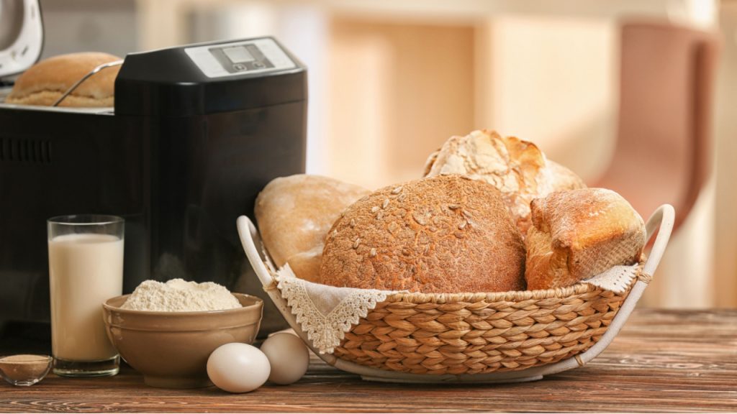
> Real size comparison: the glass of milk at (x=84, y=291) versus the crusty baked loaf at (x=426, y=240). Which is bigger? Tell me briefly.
The crusty baked loaf is the larger one.
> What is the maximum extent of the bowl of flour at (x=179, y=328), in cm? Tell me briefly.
It comes to about 14 cm.
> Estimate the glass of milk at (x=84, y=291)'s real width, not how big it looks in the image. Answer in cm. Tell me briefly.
About 7 cm, judging by the image.
